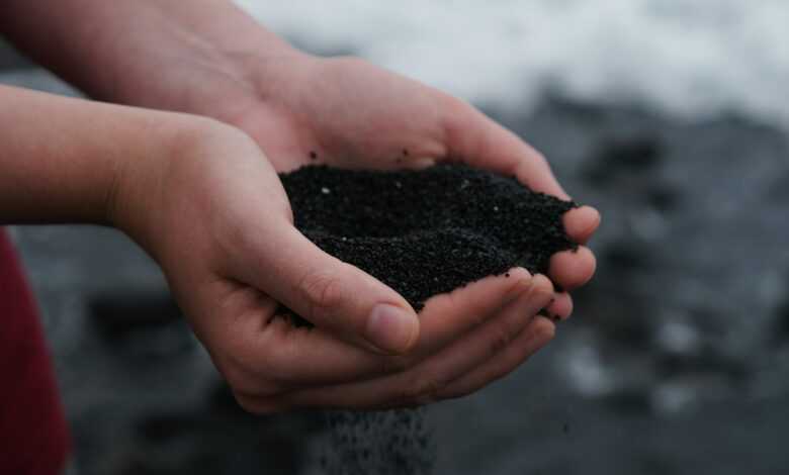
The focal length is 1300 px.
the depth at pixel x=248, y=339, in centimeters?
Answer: 41 cm.
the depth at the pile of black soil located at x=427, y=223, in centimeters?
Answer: 49 cm.
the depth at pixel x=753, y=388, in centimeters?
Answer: 70 cm.
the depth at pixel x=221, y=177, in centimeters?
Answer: 42 cm.
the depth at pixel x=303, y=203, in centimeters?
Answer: 49 cm.
